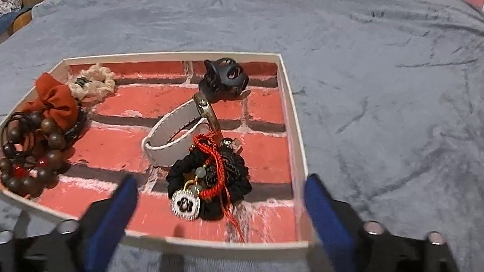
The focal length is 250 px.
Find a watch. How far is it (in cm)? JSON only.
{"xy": [170, 125], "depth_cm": 23.6}
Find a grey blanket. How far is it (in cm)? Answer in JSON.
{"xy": [414, 91], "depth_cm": 27.3}
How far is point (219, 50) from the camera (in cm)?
38.7
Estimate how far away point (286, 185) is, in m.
0.190
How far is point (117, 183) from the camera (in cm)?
19.6
